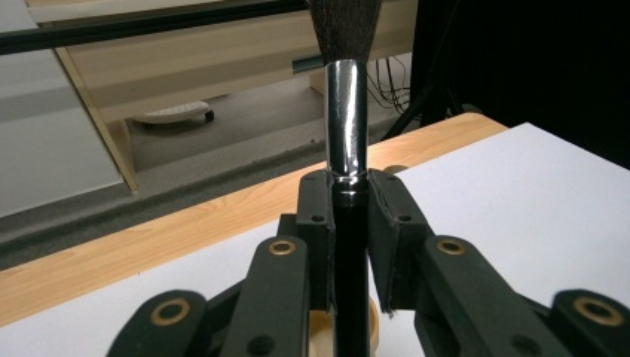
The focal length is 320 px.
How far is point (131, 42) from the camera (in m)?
1.091
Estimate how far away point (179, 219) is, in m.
0.409
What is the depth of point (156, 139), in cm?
170.1
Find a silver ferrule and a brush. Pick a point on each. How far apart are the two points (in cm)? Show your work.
Silver ferrule: pixel (346, 75), depth ≈ 8.7 cm
Brush: pixel (343, 18), depth ≈ 8.6 cm
Gap in the image plane ≈ 1.5 cm
Depth gap = 8.7 − 8.6 = 0.1 cm
Straight-line distance = √(gap in the image plane² + depth gap²) = √(1.5² + 0.1²) = 1.5 cm
